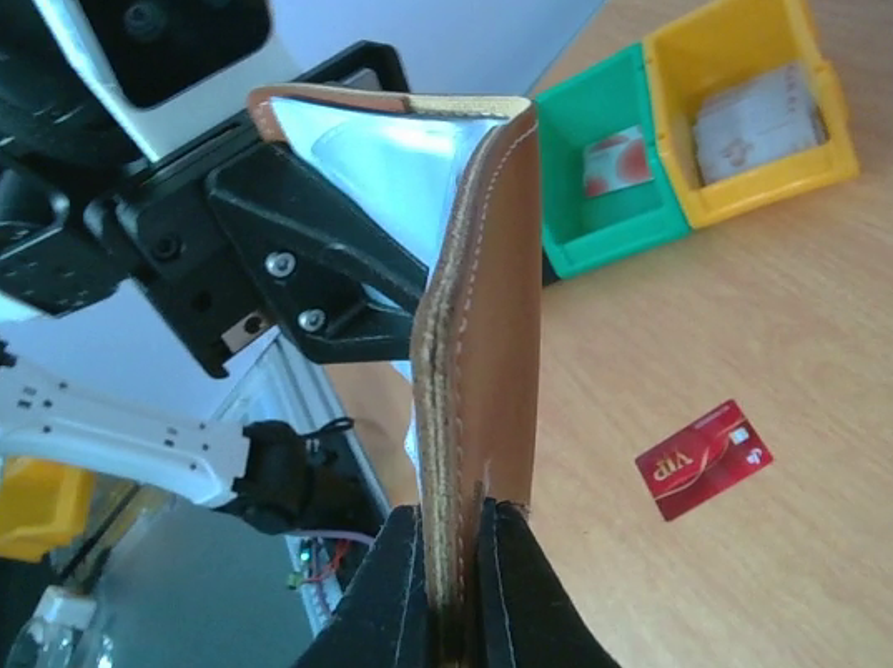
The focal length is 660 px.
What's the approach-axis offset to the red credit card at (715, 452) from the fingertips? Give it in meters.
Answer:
0.295 m ahead.
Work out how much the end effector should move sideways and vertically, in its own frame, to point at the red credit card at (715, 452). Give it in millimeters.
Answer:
Shift 181 mm to the right and 217 mm down.
